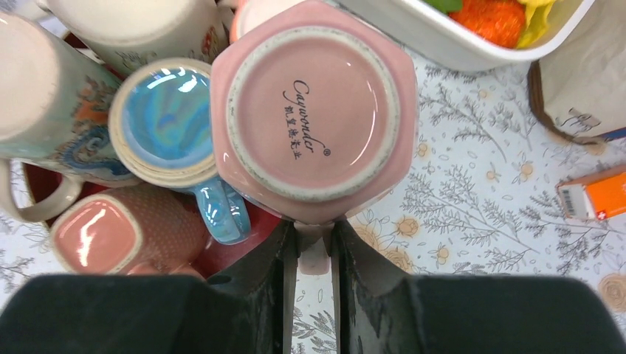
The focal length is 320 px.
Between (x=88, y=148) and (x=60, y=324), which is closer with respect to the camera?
(x=60, y=324)

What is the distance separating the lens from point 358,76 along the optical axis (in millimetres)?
91

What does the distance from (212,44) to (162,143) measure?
10.1cm

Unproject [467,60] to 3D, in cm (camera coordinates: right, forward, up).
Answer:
(14.3, 29.9, 11.3)

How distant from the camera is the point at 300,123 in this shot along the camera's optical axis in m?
0.093

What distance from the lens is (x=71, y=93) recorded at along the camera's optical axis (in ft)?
0.584

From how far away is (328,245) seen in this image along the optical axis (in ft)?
0.437

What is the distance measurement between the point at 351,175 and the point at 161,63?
0.168 m

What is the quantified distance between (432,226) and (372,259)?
256 millimetres

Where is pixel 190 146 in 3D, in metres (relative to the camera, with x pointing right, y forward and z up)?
(-0.077, 0.195, 0.021)

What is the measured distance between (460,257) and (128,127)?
0.309 m

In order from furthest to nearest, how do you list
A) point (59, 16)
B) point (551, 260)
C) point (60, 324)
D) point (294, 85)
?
point (551, 260)
point (59, 16)
point (294, 85)
point (60, 324)

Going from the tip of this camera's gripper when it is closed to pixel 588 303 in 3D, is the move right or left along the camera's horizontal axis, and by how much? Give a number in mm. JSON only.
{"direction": "right", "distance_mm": 28}

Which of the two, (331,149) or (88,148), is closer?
(331,149)

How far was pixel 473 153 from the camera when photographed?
33.6cm

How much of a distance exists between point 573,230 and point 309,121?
14.68 inches

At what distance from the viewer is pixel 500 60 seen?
10.60 inches

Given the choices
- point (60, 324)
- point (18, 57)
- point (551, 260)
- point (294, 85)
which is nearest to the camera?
point (60, 324)

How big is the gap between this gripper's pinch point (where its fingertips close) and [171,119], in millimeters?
116

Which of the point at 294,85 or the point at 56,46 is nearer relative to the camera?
the point at 294,85

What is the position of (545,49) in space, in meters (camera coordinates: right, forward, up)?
(0.195, 0.268, 0.112)

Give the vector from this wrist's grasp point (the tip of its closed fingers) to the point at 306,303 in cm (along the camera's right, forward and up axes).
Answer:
(-0.8, 15.3, -9.8)

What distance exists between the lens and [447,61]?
0.322 metres

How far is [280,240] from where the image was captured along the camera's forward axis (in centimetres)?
10.5

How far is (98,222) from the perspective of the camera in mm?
195

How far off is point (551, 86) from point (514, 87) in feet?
0.119

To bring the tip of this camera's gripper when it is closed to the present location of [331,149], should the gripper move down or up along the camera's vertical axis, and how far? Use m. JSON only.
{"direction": "up", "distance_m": 0.027}
